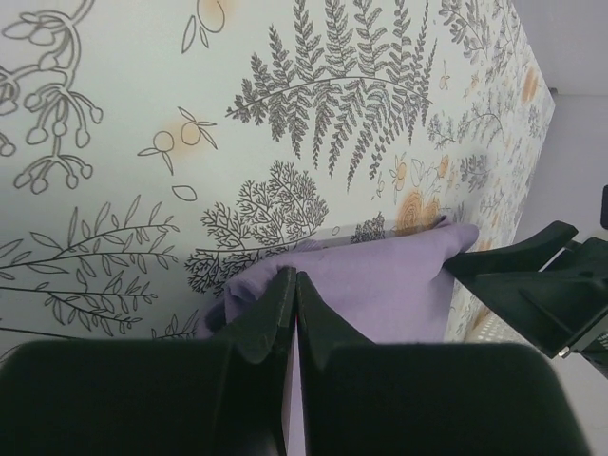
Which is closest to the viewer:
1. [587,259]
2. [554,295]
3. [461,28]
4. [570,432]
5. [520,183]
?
[570,432]

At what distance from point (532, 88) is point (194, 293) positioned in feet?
1.602

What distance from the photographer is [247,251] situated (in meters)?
0.141

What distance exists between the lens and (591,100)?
59.9cm

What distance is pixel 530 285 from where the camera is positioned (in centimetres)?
27.1

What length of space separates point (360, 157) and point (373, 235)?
54mm

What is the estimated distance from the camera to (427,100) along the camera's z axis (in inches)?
8.89

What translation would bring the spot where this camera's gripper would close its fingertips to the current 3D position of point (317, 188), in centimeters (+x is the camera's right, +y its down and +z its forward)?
(1.1, -3.7, 1.5)

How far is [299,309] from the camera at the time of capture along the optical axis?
102 millimetres

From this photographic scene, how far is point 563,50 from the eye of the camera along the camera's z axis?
414mm

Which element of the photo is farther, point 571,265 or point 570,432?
point 571,265

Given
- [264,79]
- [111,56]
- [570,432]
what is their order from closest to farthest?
[570,432] → [111,56] → [264,79]

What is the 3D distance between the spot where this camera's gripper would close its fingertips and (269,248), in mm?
15

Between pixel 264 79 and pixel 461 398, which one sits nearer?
pixel 461 398

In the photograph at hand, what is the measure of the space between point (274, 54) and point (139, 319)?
0.096 m

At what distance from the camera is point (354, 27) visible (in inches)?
6.03

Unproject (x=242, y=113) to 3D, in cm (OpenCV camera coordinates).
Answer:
(-1.8, -3.9, 12.2)

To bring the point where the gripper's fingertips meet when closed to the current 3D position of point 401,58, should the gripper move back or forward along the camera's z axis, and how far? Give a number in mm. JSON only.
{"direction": "forward", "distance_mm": 39}

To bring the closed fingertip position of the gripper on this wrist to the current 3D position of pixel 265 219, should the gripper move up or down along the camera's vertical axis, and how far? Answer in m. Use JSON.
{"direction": "up", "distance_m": 0.022}

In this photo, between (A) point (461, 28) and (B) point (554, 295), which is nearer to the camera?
(A) point (461, 28)

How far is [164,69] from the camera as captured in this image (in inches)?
3.85

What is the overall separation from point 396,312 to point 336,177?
106mm

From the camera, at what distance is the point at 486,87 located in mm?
307

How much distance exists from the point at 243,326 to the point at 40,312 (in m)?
0.051

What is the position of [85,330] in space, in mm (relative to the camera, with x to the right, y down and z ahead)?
(-58, 27, 100)

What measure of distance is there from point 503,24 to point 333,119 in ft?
0.775

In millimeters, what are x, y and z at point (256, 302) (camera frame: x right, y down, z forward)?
(-11, 20, 104)
